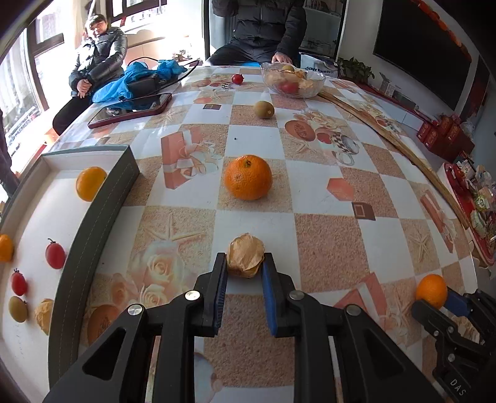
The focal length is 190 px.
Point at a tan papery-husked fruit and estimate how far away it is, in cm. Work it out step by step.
Location: (245, 253)
Opposite edges: (228, 249), (262, 260)
Size in pixels = √((262 − 228)² + (260 − 249)²) = 36 px
Actual size ≈ 2.1 cm
Depth = focal length × actual size / size in pixels = 190 × 2.1 / 36 = 11.1 cm
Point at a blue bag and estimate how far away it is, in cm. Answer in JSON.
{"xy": [114, 90], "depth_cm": 27.6}
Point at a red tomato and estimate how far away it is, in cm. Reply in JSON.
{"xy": [237, 78], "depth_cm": 31.0}
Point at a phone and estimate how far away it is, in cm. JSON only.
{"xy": [130, 110], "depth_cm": 24.9}
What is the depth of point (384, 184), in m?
0.18
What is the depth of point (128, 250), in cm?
12.8
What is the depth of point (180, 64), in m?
0.84
